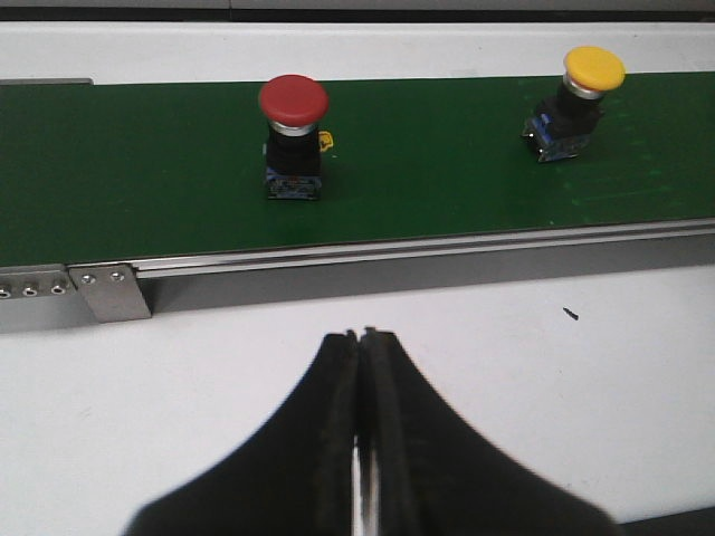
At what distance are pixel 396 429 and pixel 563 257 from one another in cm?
39.2

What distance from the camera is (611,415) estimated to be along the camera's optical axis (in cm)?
36.8

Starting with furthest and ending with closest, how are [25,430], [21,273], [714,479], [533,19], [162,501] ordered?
[533,19] > [714,479] > [25,430] > [21,273] > [162,501]

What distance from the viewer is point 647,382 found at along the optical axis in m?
0.385

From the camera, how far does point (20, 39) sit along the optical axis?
50.5 centimetres

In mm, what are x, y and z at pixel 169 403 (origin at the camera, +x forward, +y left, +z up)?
(342, 117, -100)

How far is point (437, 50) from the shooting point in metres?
0.564

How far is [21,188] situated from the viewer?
0.336m

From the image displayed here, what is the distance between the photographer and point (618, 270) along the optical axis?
1.431 feet

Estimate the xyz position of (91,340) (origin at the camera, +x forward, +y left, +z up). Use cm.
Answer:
(35.8, 17.4, -6.3)

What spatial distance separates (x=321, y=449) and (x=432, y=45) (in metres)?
0.553

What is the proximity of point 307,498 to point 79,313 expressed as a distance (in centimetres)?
35.5

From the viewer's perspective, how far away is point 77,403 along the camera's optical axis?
33.6 cm

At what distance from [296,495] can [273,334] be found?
0.319 m

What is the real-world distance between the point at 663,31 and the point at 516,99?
325 mm

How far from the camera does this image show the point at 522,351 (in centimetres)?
38.7

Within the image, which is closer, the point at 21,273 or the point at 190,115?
the point at 21,273

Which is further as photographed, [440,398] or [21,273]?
[21,273]

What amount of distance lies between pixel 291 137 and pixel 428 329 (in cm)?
17.0

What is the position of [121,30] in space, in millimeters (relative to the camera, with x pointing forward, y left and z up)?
(527, 226, 203)

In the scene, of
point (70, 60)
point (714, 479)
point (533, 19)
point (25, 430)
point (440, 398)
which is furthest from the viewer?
point (533, 19)

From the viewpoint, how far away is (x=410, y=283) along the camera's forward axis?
1.343 ft
